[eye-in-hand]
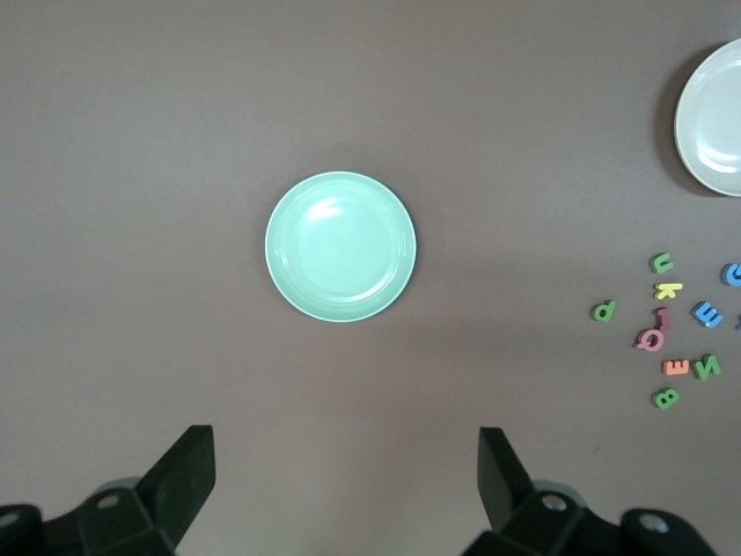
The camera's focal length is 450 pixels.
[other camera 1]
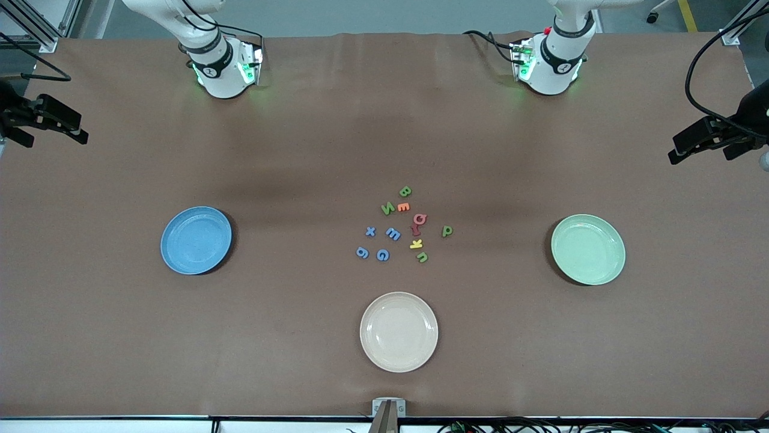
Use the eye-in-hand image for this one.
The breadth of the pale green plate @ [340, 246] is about 20.2 cm.
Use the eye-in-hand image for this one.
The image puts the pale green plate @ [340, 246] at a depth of 61.7 cm.
